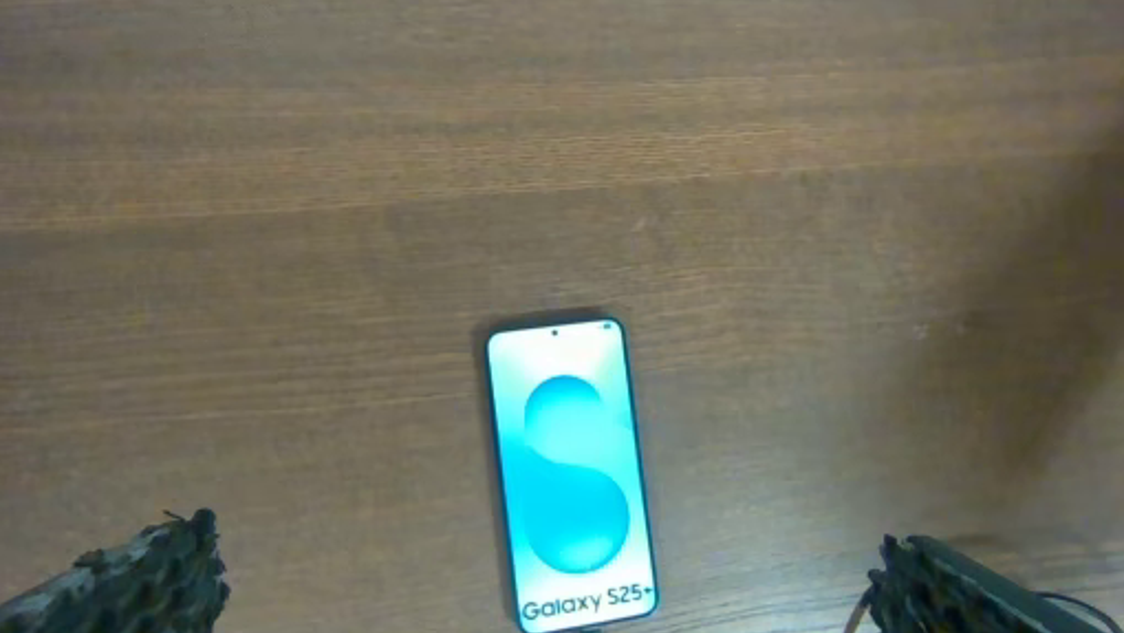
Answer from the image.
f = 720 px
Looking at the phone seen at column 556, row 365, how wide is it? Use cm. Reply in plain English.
The phone seen at column 556, row 365 is approximately 7.4 cm in width.
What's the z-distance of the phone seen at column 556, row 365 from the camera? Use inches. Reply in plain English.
In camera coordinates, the phone seen at column 556, row 365 has a depth of 14.9 in.
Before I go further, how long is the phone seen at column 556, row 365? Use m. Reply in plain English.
A ruler laid along the phone seen at column 556, row 365 would read about 0.157 m.
